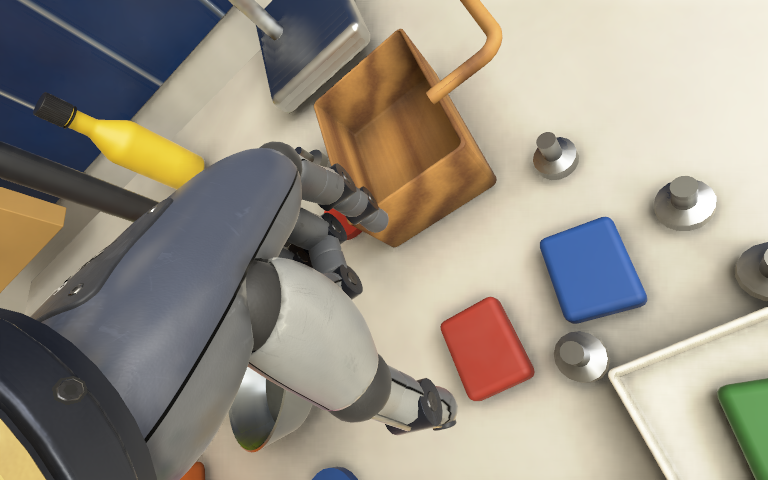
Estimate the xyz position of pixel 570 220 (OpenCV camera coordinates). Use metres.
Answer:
(0.121, -0.013, 0.269)

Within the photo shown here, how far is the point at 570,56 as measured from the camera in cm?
30.6

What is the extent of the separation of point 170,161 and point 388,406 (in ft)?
1.651

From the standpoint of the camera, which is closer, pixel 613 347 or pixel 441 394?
pixel 441 394

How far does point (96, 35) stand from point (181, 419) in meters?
0.827

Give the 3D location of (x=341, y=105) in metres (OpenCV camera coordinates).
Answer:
(-0.039, -0.123, 0.378)

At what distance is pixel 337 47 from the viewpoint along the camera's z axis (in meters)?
0.421

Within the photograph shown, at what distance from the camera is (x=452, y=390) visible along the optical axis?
0.913 ft

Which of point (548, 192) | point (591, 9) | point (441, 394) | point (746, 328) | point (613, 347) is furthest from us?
point (591, 9)

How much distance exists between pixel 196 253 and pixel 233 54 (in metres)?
0.805

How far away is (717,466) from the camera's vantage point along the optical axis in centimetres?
19.3

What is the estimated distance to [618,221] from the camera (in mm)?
252

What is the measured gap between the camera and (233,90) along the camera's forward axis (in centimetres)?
60.0

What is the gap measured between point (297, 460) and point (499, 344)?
0.197 metres

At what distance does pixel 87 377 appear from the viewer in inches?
2.46

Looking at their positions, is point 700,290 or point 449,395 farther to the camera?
point 700,290

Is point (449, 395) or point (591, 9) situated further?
point (591, 9)

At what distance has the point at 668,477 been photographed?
0.605 ft

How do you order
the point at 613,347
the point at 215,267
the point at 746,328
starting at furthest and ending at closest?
1. the point at 613,347
2. the point at 746,328
3. the point at 215,267

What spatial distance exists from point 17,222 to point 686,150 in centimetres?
82.3

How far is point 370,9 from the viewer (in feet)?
1.537

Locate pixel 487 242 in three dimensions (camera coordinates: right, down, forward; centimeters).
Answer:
(7.4, 0.2, 29.7)

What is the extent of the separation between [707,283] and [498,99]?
0.632 ft
